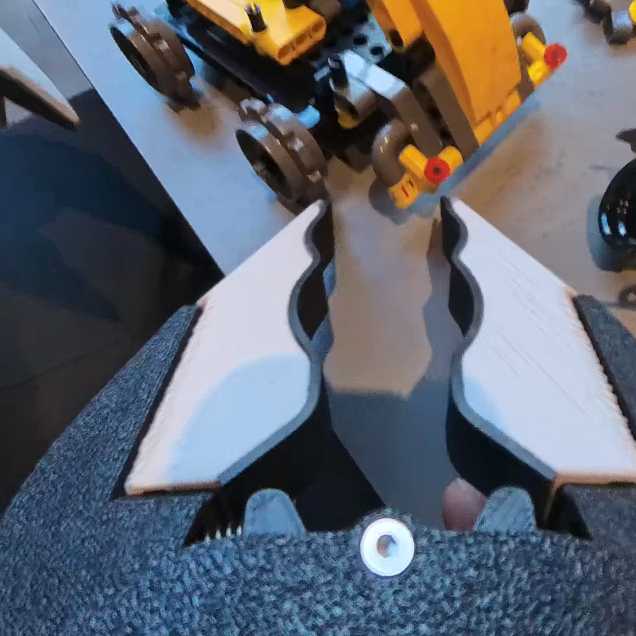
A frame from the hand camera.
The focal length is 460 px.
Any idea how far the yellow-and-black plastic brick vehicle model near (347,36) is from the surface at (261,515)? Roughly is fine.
That's roughly 16 centimeters.
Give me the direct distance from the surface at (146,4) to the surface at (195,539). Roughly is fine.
roughly 26 centimeters
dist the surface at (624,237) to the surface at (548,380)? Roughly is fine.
~9 centimeters
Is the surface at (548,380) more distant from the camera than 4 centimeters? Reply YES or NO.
YES
